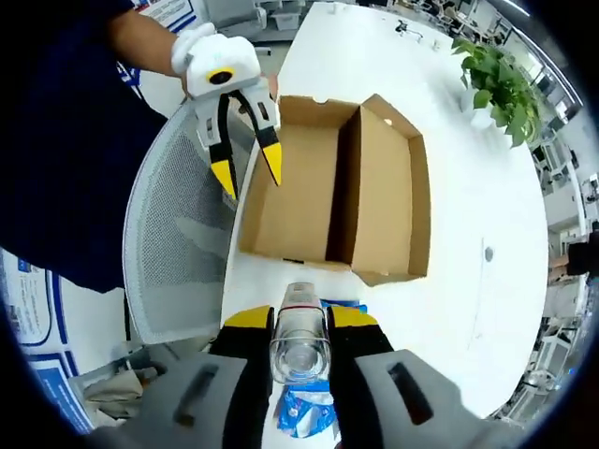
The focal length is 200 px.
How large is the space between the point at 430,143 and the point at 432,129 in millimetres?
61

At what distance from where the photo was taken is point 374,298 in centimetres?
31.6

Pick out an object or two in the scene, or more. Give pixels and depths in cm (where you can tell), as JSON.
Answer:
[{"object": "white bottle", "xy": [299, 351], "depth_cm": 6.9}, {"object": "open cardboard shoe box", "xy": [280, 206], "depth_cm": 35.9}, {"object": "green plant", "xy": [490, 85]}, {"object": "grey mesh chair", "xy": [178, 244]}, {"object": "blue pack", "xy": [304, 412]}]

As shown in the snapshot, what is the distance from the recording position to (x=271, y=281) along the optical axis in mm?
331

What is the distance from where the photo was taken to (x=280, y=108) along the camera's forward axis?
34.3cm

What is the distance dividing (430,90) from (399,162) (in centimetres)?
41.7

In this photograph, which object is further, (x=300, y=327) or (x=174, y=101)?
(x=174, y=101)

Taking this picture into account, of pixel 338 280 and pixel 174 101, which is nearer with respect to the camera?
pixel 338 280

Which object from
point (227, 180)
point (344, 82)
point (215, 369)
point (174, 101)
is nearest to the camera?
point (215, 369)

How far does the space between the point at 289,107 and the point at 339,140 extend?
0.413 feet

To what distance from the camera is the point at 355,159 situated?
0.310 metres

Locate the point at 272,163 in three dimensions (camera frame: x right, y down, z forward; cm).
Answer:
(-3.1, -6.5, 21.2)

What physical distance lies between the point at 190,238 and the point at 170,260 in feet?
0.195

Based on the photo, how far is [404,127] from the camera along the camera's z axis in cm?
33.9

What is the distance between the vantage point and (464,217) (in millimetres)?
341

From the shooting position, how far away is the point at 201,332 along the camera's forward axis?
27.9 cm

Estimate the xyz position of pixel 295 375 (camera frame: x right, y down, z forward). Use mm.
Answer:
(-2, 67, 67)

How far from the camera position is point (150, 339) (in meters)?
0.186
